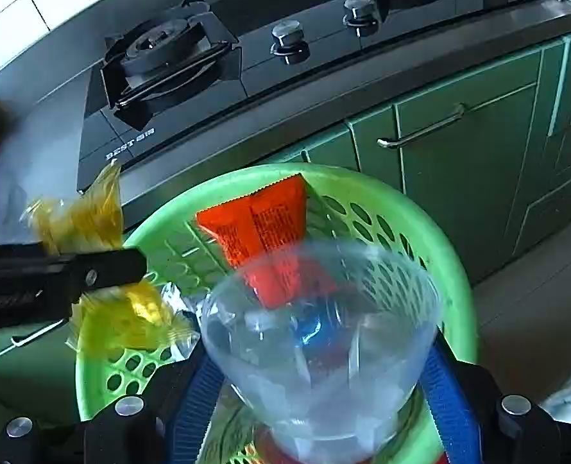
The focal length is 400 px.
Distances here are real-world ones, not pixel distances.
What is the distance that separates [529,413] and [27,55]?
3.028 feet

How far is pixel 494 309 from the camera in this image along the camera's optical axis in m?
0.911

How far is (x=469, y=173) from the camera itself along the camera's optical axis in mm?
582

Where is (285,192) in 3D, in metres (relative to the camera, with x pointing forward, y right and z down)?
(0.292, 0.000, -0.029)

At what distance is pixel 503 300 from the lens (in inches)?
36.01

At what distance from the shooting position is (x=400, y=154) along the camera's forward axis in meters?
0.494

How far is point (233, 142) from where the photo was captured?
1.298ft

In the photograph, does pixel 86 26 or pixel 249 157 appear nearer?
pixel 249 157

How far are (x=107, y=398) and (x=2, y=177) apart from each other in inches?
20.57

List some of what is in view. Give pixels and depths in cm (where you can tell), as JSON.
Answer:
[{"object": "basket", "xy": [455, 282], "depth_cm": 20.6}, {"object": "orange wrapper", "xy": [263, 224], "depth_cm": 29.0}, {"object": "clear plastic cup", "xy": [321, 339]}]

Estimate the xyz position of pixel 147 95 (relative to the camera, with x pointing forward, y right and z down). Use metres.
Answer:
(0.515, -0.199, -0.192)

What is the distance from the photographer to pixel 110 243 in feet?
0.619

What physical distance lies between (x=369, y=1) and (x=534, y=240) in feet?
2.608

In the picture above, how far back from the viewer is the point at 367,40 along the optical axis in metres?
0.448

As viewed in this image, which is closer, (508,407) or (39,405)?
(508,407)

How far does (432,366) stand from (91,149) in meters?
0.501

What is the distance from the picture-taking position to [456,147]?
52.1cm

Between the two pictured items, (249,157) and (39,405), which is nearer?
(249,157)
